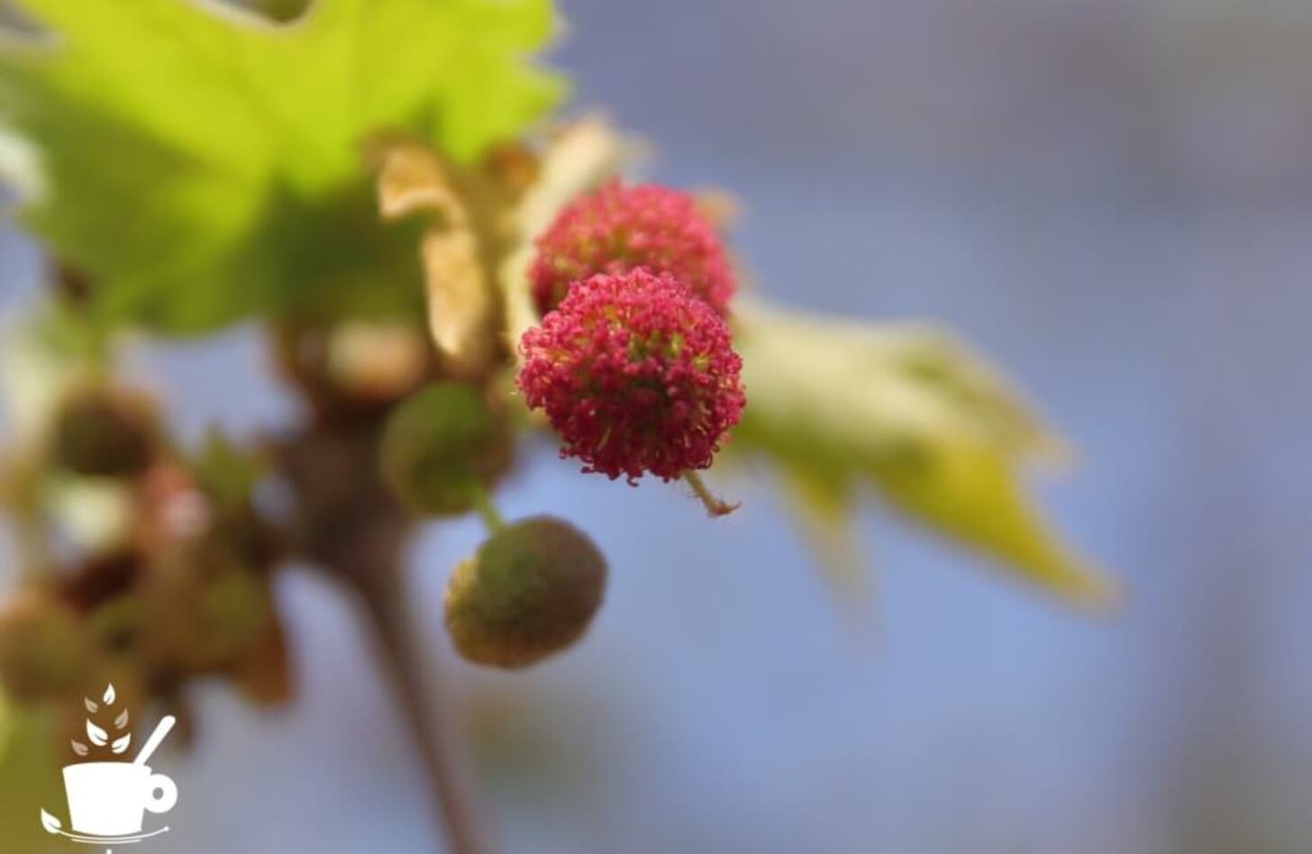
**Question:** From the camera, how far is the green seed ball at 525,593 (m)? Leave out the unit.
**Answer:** 0.135

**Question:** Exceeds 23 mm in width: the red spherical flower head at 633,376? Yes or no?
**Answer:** No.

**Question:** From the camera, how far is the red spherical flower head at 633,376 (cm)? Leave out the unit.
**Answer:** 13.1

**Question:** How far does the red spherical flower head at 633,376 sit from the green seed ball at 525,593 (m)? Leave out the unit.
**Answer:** 0.014

